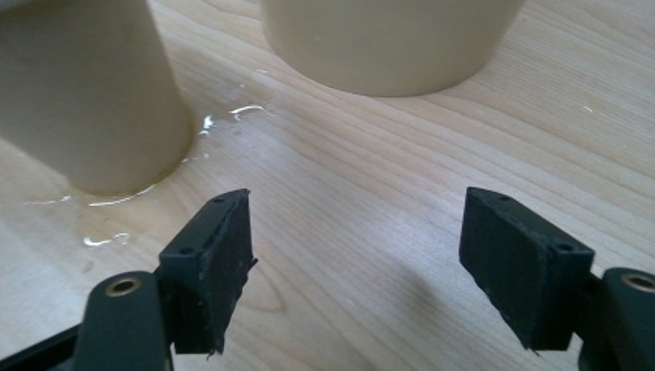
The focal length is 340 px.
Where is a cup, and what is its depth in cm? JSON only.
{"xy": [383, 48], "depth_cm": 13.9}
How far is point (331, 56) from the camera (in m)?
0.150
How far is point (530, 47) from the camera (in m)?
0.182
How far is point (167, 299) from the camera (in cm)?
6.1
